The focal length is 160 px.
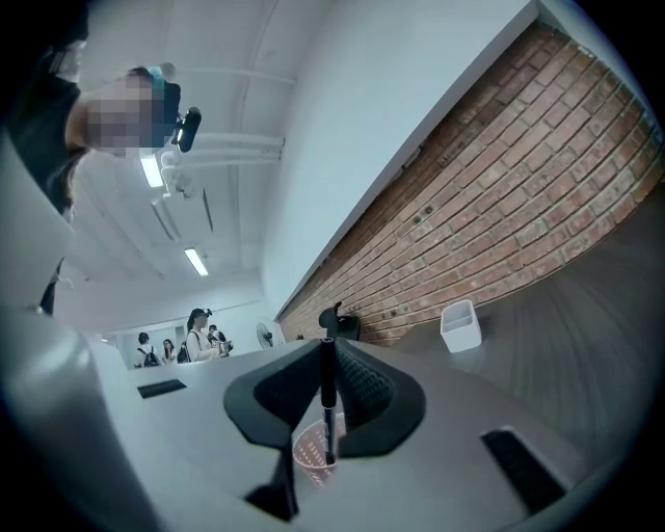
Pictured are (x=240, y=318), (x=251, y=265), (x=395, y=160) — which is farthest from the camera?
(x=251, y=265)

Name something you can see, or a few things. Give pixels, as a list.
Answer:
- thin black marker (328, 401)

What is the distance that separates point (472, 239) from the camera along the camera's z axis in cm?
47.9

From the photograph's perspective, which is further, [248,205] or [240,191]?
[248,205]

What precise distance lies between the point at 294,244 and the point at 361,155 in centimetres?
113.6

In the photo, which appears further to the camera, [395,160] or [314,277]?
[314,277]

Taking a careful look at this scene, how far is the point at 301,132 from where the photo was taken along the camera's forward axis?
1112 mm

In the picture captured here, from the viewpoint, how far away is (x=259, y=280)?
4.563 m

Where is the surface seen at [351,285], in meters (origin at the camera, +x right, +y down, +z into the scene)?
(0.138, 0.162, 1.151)

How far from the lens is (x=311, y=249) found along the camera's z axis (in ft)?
4.297

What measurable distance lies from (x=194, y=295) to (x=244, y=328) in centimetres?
176.1

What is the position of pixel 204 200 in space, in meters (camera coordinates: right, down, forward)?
(-1.737, -0.857, 1.671)

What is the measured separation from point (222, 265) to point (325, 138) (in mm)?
4268

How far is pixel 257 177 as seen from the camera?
204.0 centimetres

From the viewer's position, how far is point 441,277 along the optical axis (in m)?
0.610

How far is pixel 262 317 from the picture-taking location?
4.140m

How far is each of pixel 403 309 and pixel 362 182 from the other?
2.310 ft

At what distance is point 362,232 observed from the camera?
0.971 meters
